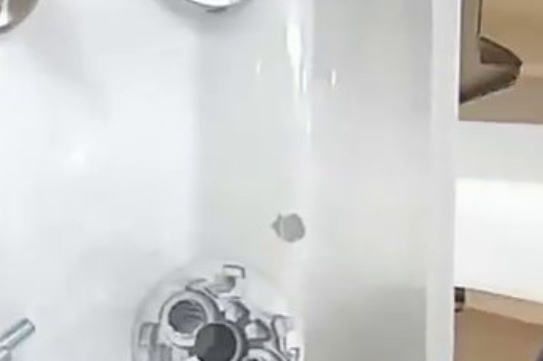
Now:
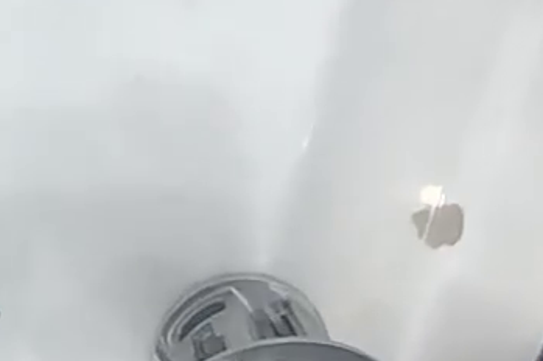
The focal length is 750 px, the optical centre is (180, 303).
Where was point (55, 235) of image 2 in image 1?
[60, 278]
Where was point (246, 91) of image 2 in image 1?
[154, 173]
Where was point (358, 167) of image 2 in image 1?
[229, 203]
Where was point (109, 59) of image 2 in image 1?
[74, 170]
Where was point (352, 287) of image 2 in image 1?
[246, 276]
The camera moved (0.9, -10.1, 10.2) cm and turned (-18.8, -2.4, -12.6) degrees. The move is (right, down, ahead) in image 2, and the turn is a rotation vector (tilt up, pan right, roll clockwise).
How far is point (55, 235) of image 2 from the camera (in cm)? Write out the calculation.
Same point in image 1: (60, 278)
Lens distortion: small
Without the rotation = (60, 278) rotated by (18.8, 2.4, 12.6) degrees = (122, -2)
Parallax in y = -2 - 235 = -237 px
Pixels from centre = -2 - 303 = -305 px
Depth = (focal length × move down - pixels from centre × move ahead) / parallax = (750 × (-10.1) - (-305) × 10.2) / (-237) = (-7575 - (-3111)) / (-237) = -4464 / (-237) = 18.8 cm
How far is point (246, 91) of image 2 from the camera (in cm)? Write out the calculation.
Same point in image 1: (154, 173)
Lens distortion: small
Without the rotation = (154, 173) rotated by (18.8, 2.4, 12.6) degrees = (246, -104)
Parallax in y = -104 - 91 = -195 px
Pixels from centre = -104 - 303 = -407 px
Depth = (focal length × move down - pixels from centre × move ahead) / parallax = (750 × (-10.1) - (-407) × 10.2) / (-195) = (-7575 - (-4151.4)) / (-195) = -3423.6 / (-195) = 17.6 cm
